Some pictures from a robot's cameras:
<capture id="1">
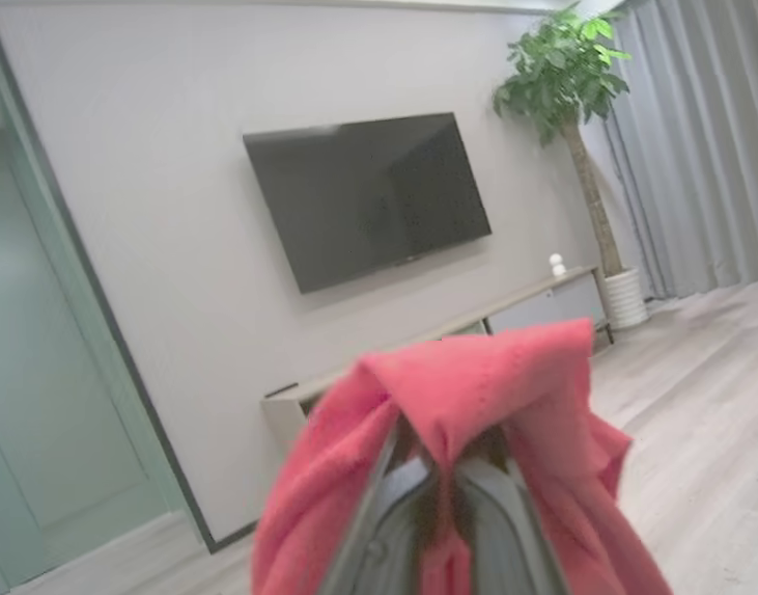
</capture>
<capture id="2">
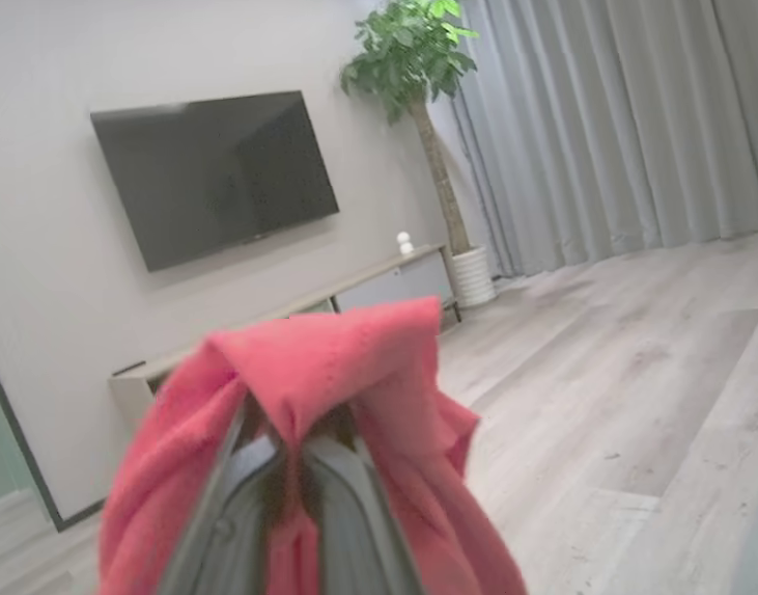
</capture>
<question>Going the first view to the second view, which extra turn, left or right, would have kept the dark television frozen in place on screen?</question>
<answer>Left</answer>
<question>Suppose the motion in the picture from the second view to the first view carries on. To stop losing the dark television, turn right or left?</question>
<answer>Right</answer>
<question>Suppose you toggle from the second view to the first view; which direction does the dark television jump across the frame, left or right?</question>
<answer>Right</answer>
